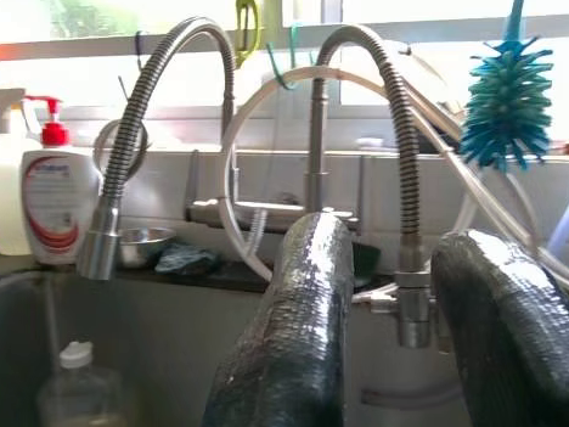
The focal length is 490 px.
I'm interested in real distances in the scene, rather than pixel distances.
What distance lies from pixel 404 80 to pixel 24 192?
45.1 cm

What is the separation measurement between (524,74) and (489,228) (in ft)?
0.528

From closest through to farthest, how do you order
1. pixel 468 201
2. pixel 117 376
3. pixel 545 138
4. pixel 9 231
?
1. pixel 545 138
2. pixel 468 201
3. pixel 117 376
4. pixel 9 231

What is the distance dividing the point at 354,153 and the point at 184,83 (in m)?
0.275

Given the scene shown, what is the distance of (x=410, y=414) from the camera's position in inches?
17.91

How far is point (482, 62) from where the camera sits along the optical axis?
0.324m

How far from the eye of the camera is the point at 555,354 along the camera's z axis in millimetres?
56

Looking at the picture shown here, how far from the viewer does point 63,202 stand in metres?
0.566

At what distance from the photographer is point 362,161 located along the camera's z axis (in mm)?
477

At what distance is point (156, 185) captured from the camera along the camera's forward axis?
58.1 cm

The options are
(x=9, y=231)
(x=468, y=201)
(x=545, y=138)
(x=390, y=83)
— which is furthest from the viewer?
(x=9, y=231)

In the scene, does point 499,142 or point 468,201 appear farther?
point 468,201

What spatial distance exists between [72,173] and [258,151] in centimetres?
21.4

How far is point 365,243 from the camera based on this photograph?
491 millimetres

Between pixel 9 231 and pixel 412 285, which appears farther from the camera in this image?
pixel 9 231

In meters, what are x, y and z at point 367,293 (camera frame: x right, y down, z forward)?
(0.079, 0.075, 0.450)

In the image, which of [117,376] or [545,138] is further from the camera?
[117,376]

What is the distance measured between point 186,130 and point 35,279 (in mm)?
247

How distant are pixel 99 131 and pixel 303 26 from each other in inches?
11.03

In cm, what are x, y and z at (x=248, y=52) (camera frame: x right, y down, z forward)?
(-3.5, -16.3, 50.1)

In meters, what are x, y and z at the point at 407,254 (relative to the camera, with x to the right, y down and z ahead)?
(0.082, 0.027, 0.317)

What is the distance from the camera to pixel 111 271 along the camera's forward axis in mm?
349

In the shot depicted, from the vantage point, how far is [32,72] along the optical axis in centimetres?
67.5
